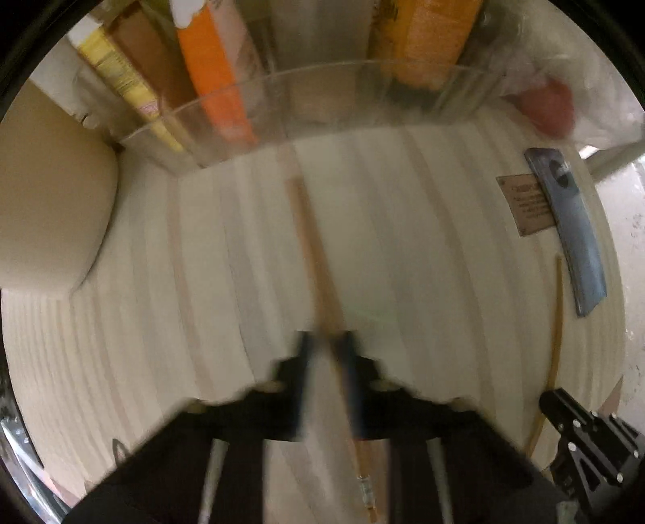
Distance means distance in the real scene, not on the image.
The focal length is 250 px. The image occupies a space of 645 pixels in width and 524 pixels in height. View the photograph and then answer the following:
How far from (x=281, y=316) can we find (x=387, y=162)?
0.114 meters

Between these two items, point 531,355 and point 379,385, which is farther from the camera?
point 531,355

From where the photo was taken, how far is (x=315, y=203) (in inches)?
5.53

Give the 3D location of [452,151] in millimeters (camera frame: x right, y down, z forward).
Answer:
(91, -89, 146)

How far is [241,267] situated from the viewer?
0.133 m

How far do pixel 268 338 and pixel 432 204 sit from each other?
0.409ft

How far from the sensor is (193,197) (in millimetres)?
141

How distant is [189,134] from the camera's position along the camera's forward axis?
11.9cm

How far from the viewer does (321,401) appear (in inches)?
4.85

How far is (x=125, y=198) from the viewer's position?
0.475 feet

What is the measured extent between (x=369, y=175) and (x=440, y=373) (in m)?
0.125

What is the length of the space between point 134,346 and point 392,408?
162 millimetres

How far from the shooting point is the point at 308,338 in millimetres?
108

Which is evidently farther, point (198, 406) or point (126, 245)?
point (126, 245)

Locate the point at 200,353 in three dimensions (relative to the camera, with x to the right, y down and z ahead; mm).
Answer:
(-73, 46, 125)

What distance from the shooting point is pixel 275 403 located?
70 mm
